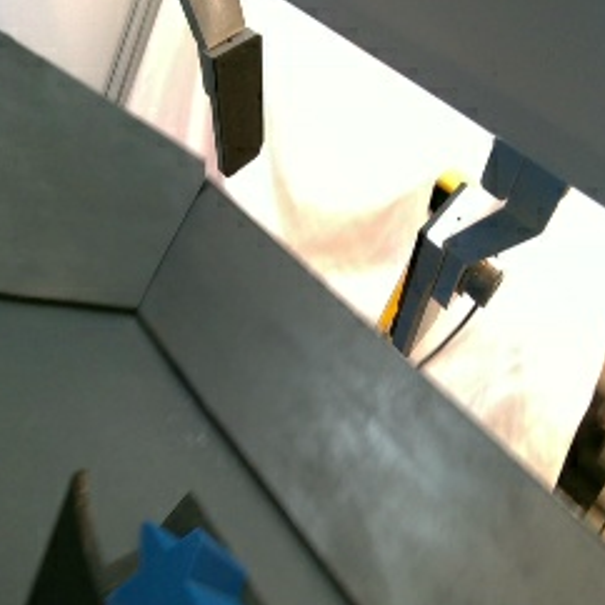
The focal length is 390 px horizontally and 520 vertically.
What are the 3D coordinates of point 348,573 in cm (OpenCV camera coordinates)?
(4.2, 18.4, 35.0)

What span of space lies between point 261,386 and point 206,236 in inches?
8.48

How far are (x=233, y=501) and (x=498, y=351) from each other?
13.07 inches

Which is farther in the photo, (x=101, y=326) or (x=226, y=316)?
(x=226, y=316)

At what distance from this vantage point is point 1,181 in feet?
1.224

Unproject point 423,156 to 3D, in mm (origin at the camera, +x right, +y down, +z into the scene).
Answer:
(181, -164, 593)

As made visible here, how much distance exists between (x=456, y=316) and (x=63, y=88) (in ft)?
1.768

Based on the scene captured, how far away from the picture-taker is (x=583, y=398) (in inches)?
15.66

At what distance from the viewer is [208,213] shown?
0.599 meters

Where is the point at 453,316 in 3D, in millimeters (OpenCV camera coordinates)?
(211, 15, 551)

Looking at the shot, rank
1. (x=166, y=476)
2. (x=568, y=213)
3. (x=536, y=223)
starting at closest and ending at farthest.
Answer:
(x=536, y=223) → (x=166, y=476) → (x=568, y=213)

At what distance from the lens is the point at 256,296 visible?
0.514m

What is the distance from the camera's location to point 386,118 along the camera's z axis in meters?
0.633

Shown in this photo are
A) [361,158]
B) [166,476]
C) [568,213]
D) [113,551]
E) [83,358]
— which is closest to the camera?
[113,551]

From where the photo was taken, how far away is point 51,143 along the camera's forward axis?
0.422 meters

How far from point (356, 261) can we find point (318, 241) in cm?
7.0

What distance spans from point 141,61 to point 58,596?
35.81 inches

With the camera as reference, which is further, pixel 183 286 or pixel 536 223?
pixel 183 286

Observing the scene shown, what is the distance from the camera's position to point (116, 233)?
1.584ft

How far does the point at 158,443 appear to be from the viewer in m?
0.356

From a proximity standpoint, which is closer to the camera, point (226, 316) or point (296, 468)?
point (296, 468)

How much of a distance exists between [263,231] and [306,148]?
175 mm

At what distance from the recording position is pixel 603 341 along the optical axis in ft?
1.294
